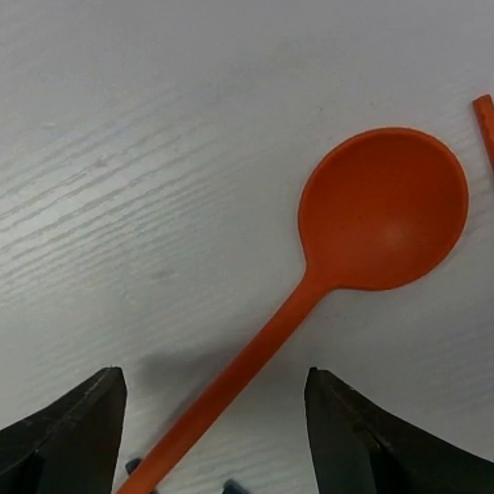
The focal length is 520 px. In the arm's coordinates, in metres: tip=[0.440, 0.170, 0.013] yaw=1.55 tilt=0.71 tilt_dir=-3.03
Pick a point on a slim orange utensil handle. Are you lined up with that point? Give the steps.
Slim orange utensil handle: at (195, 422)
Where the gripper would land if it went straight down: (215, 375)
Gap right in the picture: about -0.007 m
Gap up in the picture: about -0.014 m
Picture right, in the arm's axes = (cos(yaw), sin(yaw)) = (cos(1.55), sin(1.55)) = (0.021, 1.000)
Picture up, in the arm's axes = (-sin(yaw), cos(yaw)) = (-1.000, 0.021)
Move = gap right * picture right + gap up * picture up = -0.007 * (0.021, 1.000) + (-0.014) * (-1.000, 0.021) = (0.014, -0.007) m
Goal = tip + move = (0.440, 0.170) + (0.014, -0.007) = (0.454, 0.163) m
Length of the move = sqrt(0.014^2 + (-0.007)^2) = 0.016 m
Lined up (within 0.02 m)? 0.016 < 0.02, so yes
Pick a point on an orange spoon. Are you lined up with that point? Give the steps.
Orange spoon: at (385, 199)
Where the gripper would land if it went straight down: (215, 375)
Gap right in the picture: about 0.046 m
Gap up in the picture: about 0.050 m
Picture right, in the arm's axes = (cos(yaw), sin(yaw)) = (cos(1.55), sin(1.55)) = (0.021, 1.000)
Picture up, in the arm's axes = (-sin(yaw), cos(yaw)) = (-1.000, 0.021)
Move = gap right * picture right + gap up * picture up = 0.046 * (0.021, 1.000) + 0.050 * (-1.000, 0.021) = (-0.049, 0.047) m
Goal = tip + move = (0.440, 0.170) + (-0.049, 0.047) = (0.391, 0.217) m
Length of the move = sqrt((-0.049)^2 + 0.047^2) = 0.068 m
Lined up (within 0.02 m)? 0.068 >= 0.02, so no
